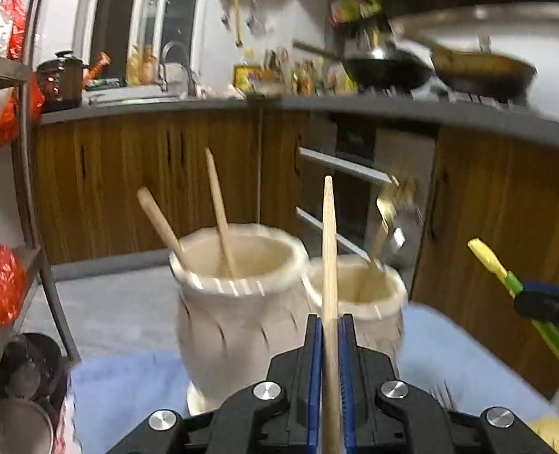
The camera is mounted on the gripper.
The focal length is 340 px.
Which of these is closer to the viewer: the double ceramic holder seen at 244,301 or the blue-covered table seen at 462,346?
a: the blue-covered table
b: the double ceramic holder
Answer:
b
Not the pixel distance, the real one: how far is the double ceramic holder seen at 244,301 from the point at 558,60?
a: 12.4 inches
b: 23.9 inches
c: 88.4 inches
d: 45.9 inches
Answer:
d
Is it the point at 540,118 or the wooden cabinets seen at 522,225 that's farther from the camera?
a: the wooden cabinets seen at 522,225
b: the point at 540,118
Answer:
a
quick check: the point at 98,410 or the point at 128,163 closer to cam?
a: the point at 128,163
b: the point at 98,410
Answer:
b
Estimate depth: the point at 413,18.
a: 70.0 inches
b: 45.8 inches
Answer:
b
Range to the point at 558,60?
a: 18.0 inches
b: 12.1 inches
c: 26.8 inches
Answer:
c
